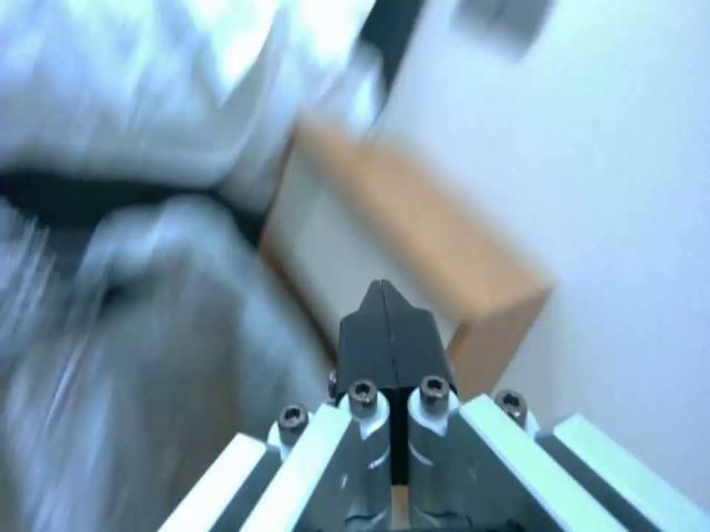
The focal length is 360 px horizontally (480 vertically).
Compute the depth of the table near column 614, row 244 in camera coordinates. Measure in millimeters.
583 mm
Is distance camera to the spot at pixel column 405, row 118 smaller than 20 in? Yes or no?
No
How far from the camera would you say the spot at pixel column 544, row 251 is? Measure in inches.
25.6 in
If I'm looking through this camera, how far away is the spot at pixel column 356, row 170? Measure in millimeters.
601 mm
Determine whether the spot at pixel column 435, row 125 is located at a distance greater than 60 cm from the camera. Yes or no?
Yes
